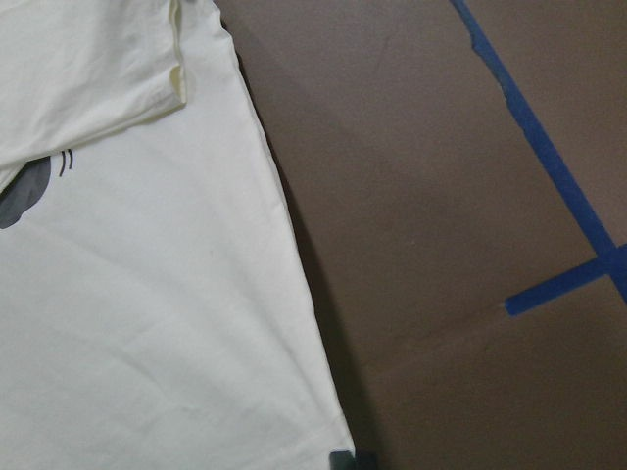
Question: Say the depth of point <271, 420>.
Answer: about 23.8 cm

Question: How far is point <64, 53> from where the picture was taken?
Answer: about 34.1 cm

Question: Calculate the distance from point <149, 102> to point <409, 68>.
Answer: about 17.7 cm

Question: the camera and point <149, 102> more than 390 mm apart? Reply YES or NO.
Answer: NO

